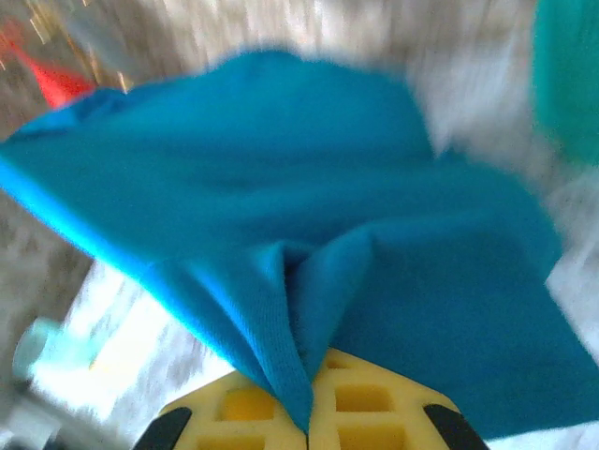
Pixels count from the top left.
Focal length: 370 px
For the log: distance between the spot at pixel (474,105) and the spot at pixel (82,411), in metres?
0.784 m.

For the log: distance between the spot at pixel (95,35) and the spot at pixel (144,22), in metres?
0.137 m.

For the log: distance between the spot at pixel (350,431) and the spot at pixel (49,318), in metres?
0.925 m.

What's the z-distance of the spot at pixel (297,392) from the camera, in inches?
2.6 in.

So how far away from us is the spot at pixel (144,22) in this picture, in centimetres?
74.9 cm.

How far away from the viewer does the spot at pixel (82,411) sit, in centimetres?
59.8 cm.

